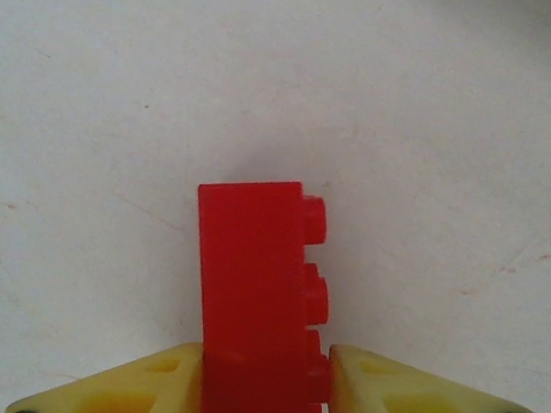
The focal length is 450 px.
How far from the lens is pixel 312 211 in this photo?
0.08 meters

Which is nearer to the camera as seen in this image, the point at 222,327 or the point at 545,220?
the point at 222,327

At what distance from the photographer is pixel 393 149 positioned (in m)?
0.11

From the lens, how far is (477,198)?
0.371ft

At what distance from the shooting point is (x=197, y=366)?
0.08m

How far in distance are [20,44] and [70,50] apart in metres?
0.01

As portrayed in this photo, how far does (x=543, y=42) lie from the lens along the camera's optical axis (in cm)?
11.2

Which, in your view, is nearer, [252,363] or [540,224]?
[252,363]

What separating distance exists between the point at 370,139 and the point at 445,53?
0.092 feet

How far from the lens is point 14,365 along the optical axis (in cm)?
11.4

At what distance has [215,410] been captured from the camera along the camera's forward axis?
8.2cm

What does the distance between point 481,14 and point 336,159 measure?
5.1cm

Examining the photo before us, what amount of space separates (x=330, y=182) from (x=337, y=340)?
1.58 inches

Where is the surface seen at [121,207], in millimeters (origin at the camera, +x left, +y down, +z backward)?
(39, 0, -113)

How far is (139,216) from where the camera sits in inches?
4.45

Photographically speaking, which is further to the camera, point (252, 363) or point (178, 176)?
point (178, 176)

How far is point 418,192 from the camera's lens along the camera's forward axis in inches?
4.45

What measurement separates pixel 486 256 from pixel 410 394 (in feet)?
0.18

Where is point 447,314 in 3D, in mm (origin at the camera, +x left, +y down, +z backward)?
(-43, 27, -114)

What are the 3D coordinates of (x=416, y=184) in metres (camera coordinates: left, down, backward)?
(-0.035, -0.005, -0.113)
